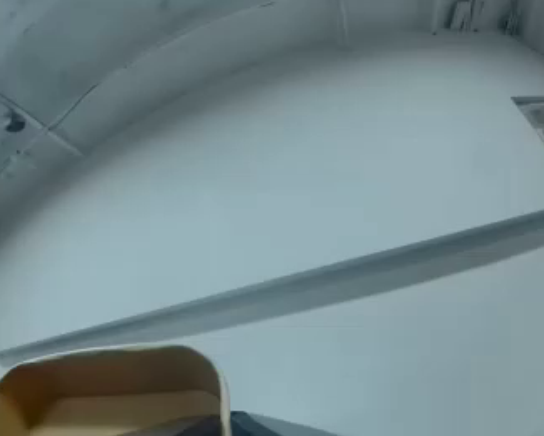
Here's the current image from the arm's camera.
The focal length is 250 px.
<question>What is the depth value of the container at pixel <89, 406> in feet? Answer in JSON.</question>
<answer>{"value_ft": 0.3}</answer>
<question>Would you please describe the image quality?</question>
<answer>Soft and slightly blurry, with a cool tint</answer>
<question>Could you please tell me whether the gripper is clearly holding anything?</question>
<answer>Nothing clearly visible in its grip</answer>
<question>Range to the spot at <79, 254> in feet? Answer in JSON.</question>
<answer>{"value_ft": 5.1}</answer>
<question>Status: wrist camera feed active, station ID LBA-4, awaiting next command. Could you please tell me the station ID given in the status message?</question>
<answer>LBA-4</answer>
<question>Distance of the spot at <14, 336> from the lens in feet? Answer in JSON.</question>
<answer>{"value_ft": 4.6}</answer>
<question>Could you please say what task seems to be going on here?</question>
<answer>Unclear; no specific task is evident</answer>
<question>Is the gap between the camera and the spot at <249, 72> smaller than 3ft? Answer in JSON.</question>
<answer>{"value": false}</answer>
